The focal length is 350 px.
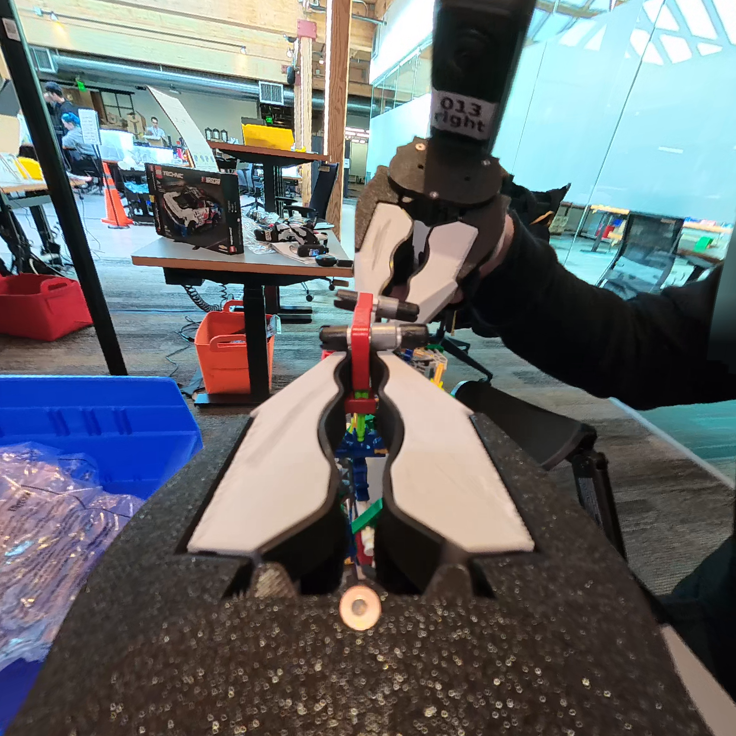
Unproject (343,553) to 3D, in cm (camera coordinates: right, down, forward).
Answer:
(-1.3, 9.8, 17.8)

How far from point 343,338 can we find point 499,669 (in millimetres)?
98

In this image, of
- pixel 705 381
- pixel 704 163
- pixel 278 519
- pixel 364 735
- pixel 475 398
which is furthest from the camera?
pixel 704 163

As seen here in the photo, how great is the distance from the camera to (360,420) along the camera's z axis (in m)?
0.153

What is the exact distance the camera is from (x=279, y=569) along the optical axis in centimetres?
5.8

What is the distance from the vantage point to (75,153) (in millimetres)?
4401

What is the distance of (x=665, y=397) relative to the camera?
1.194 ft

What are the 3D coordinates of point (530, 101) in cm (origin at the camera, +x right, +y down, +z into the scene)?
(118.9, -194.7, 267.1)

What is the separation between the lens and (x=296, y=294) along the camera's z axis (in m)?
3.020

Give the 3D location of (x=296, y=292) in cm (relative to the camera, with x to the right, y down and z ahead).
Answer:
(-63.1, -63.7, 304.8)

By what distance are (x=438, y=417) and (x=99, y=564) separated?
0.254ft

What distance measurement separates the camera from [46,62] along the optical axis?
5.079 m

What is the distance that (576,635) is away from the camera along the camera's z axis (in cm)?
5.0

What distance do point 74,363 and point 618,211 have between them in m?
3.059

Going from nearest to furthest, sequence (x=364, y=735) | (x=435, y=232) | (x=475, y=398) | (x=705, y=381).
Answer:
(x=364, y=735)
(x=435, y=232)
(x=475, y=398)
(x=705, y=381)

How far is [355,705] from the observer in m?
0.040

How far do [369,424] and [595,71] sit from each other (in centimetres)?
298.1

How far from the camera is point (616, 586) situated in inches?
2.20

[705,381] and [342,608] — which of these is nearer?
[342,608]

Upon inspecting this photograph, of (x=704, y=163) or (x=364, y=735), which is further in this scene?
(x=704, y=163)

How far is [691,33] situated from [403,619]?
8.984 ft

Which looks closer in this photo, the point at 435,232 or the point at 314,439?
the point at 314,439

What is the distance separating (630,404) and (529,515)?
1.324 feet
